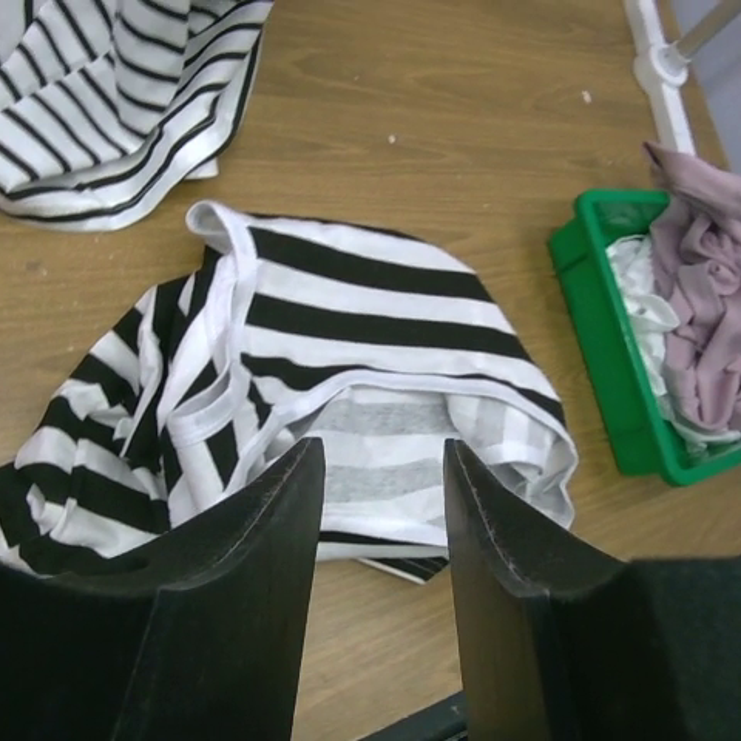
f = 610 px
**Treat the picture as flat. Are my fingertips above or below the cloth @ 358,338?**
The fingertips appear below the cloth @ 358,338 in the picture.

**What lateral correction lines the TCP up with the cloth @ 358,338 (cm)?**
Looks like 2.4 cm left.

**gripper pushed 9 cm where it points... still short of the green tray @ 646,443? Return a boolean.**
true

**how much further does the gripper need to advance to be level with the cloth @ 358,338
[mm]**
174 mm more.

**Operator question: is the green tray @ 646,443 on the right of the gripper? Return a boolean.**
true

